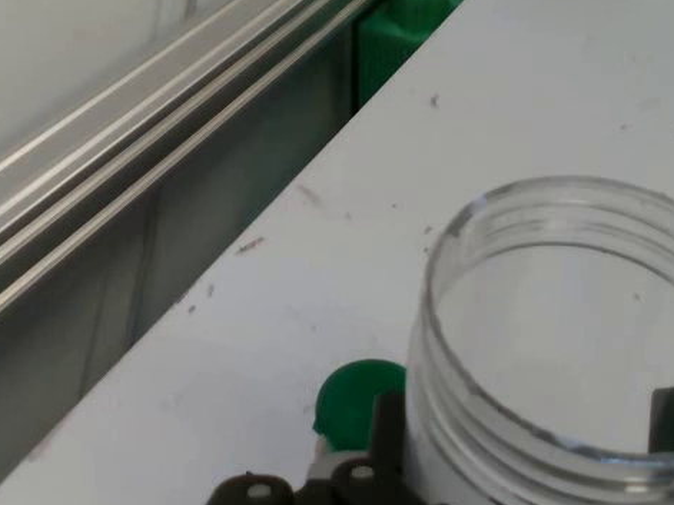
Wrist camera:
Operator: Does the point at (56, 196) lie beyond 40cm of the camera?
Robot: yes
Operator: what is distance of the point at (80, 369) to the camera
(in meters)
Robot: 0.736
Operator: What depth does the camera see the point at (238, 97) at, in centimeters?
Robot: 67.5
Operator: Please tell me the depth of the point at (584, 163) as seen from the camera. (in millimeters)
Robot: 525
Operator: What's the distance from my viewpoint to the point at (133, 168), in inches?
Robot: 23.1
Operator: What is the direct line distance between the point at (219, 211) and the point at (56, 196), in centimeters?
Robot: 30.9
